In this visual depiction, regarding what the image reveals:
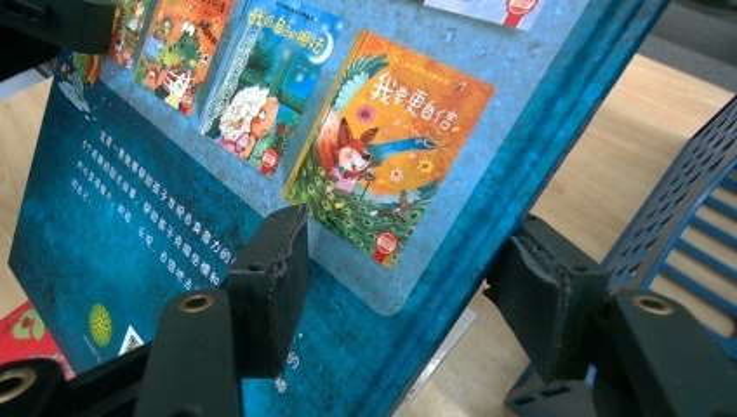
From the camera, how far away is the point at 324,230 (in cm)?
9.6

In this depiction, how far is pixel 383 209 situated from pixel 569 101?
0.141ft

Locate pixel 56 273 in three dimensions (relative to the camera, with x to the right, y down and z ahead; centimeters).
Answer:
(-15.4, 3.2, 18.5)

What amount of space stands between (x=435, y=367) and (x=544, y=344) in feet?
0.47

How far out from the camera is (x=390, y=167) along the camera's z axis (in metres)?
0.09

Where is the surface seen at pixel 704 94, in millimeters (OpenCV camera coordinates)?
(285, -96, 316)

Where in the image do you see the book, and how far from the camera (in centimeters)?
[263,131], 11.2 centimeters

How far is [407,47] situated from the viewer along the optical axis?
8.4 centimetres

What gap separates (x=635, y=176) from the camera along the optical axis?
27.4 centimetres

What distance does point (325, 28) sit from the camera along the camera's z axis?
0.10 m

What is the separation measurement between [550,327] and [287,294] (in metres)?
0.05

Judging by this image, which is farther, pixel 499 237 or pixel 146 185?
pixel 146 185

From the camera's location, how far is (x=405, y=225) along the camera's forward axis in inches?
3.33

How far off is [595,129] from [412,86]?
0.916ft

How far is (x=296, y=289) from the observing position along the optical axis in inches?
3.21

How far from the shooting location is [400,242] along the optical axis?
85 millimetres

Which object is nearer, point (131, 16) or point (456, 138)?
point (456, 138)

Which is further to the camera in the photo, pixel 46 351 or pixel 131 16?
pixel 46 351
